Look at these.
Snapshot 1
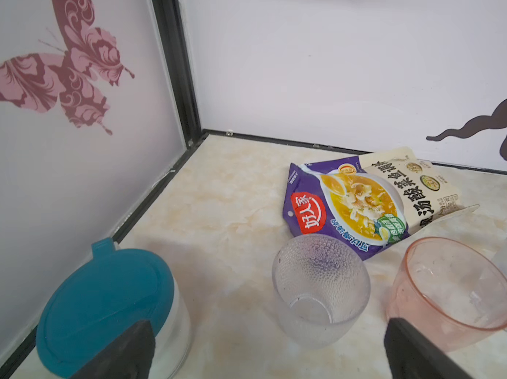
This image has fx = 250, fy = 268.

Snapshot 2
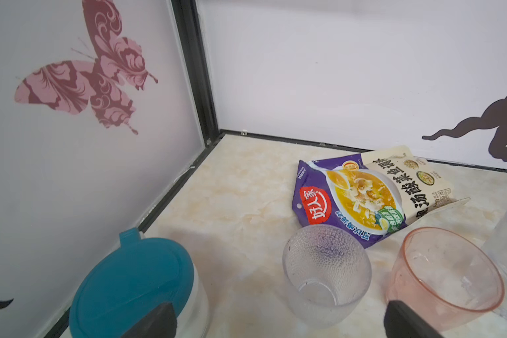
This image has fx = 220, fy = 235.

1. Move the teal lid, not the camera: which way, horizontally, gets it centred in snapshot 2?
Right.
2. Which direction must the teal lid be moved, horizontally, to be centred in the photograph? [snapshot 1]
Right.
